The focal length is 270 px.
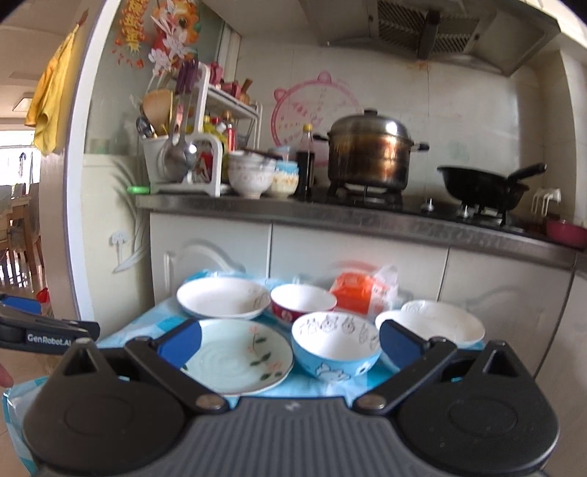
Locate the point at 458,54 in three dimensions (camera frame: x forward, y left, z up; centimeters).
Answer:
(75.0, -69.1, 84.6)

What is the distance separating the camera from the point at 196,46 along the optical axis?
80.9cm

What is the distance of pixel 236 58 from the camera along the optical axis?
3.424 ft

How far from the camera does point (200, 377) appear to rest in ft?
0.993

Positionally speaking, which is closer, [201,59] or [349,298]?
[349,298]

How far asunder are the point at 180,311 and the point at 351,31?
1.161 m

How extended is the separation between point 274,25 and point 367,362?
4.427 ft

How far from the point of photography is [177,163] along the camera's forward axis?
2.034 feet

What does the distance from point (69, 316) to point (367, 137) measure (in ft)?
3.282

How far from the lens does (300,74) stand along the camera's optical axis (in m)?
1.003

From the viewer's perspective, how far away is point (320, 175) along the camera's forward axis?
1.056m

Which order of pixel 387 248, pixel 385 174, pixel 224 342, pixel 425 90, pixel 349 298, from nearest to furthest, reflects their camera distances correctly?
pixel 224 342
pixel 349 298
pixel 387 248
pixel 385 174
pixel 425 90

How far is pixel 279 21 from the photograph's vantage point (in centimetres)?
88.6

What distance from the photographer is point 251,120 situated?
98.0cm

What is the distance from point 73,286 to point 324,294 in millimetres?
642

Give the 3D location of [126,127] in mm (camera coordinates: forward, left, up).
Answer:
(667, 519, 402)

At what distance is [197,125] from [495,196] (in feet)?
2.733

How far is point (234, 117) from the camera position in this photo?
91.0 centimetres

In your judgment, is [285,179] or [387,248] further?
[285,179]

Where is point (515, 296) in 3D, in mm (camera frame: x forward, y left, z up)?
(499, -540, -95)

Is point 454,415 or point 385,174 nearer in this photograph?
point 454,415

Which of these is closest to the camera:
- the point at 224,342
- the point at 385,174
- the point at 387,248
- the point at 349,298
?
the point at 224,342

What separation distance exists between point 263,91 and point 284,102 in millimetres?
118
